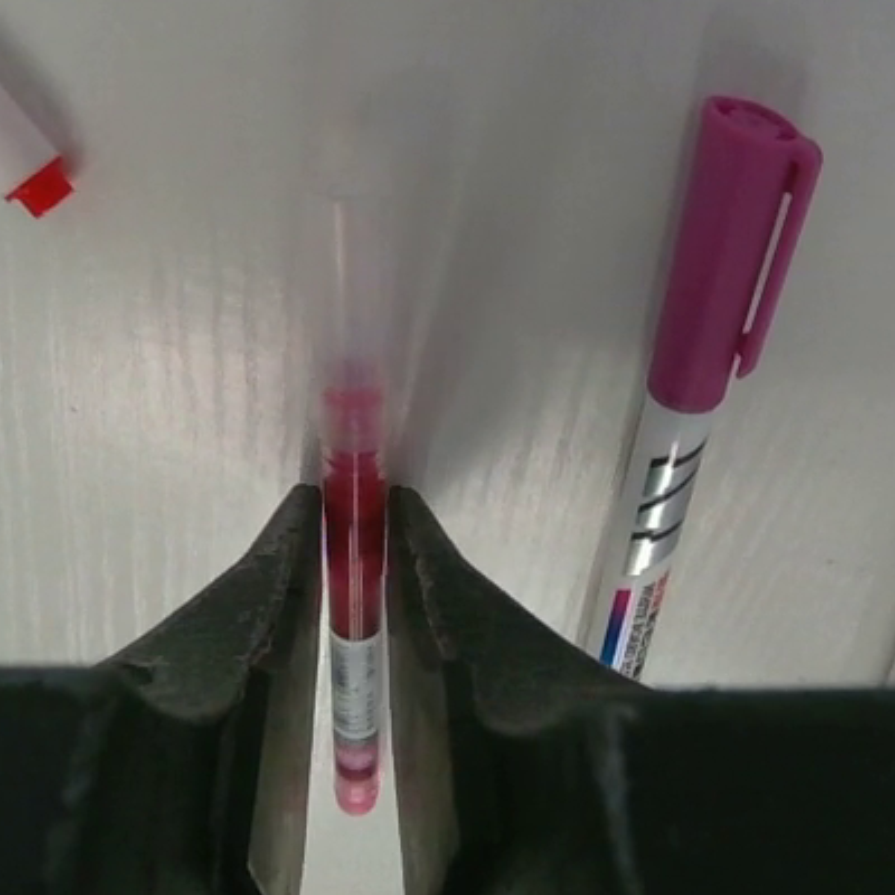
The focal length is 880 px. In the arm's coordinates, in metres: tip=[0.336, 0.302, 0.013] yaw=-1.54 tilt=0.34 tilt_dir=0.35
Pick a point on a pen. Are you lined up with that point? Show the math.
Pen: pixel (752, 171)
Where the gripper would land: (354, 494)
Gap right in the image ≈ 0.050 m
Gap up in the image ≈ 0.061 m
Image right, in the arm's axes = (cos(yaw), sin(yaw)) = (cos(-1.54), sin(-1.54)) = (0.031, -1.000)
Image up, in the arm's axes = (-sin(yaw), cos(yaw)) = (1.000, 0.031)
Move = gap right × image right + gap up × image up = 0.050 × (0.031, -1.000) + 0.061 × (1.000, 0.031) = (0.063, -0.048) m
New position = tip + move = (0.336, 0.302) + (0.063, -0.048) = (0.399, 0.254) m
Length of the move = √(0.063² + (-0.048)²) = 0.079 m
Lined up (within 0.02 m)? 0.079 ≥ 0.02, so no
